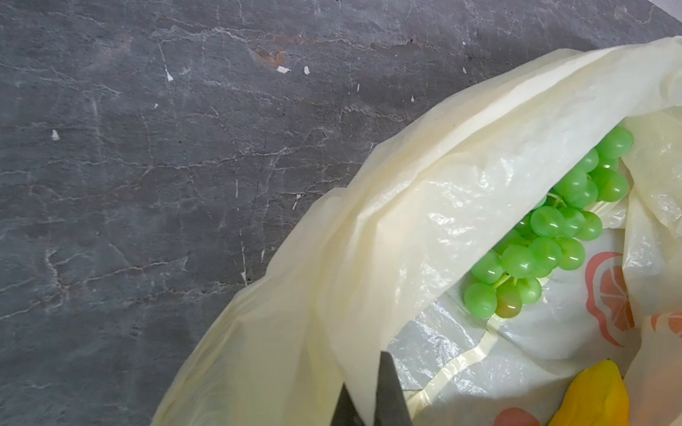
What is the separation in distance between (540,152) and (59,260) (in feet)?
0.617

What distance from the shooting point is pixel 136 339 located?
146 millimetres

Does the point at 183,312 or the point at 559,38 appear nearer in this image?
the point at 183,312

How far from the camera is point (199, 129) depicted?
0.561 feet

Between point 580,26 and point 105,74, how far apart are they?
397 millimetres

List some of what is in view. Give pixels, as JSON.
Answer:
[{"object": "plastic bag", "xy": [409, 220]}]

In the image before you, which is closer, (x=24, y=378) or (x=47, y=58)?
(x=24, y=378)

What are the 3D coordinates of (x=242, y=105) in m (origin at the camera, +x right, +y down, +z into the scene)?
(-0.053, -0.056, 0.180)

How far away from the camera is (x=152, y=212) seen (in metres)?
0.157

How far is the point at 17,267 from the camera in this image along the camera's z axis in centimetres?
14.1

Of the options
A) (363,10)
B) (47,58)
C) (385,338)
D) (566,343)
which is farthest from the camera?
(363,10)

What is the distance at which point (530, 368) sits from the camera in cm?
17.6

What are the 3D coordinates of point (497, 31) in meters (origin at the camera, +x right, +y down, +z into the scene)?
(0.134, -0.145, 0.255)

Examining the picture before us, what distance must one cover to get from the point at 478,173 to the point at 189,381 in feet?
0.435

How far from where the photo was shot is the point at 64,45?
163 millimetres

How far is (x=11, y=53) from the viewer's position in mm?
156

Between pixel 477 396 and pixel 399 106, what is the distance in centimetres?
16.5

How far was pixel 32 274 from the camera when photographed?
0.465 ft
